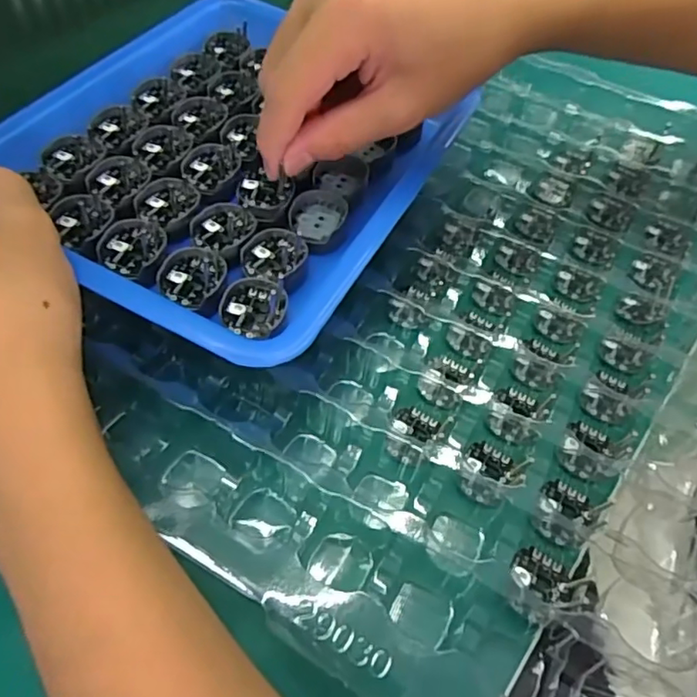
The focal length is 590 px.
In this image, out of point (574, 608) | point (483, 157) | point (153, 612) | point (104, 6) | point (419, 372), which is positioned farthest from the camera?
point (104, 6)

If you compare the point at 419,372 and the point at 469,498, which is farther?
the point at 419,372

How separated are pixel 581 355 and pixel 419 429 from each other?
7.9 centimetres

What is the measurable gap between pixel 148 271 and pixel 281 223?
6.3 cm

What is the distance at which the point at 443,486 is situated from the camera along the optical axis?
22.9 cm

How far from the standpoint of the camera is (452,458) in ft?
0.772

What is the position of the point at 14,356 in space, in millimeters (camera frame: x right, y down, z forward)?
(-93, 2, 163)

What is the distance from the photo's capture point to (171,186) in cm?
26.5

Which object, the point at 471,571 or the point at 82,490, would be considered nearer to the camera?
the point at 82,490

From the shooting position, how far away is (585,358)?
254 mm

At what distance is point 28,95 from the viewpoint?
1036mm

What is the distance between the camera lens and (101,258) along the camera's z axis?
237 millimetres

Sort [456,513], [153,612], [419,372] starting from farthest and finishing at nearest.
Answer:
[419,372] > [456,513] > [153,612]

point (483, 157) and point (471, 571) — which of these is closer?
point (471, 571)

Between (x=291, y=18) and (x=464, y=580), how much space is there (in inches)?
8.45

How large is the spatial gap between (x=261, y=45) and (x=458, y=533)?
281mm

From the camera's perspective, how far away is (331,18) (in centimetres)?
20.5

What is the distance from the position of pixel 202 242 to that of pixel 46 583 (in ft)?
0.488

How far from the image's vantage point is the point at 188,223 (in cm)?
25.5

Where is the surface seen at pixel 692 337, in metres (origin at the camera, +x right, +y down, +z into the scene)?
(0.161, -0.005, 0.274)

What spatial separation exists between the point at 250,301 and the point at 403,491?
95mm

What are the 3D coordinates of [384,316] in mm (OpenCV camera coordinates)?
(17, -15, 280)

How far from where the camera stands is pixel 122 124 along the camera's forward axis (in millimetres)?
286
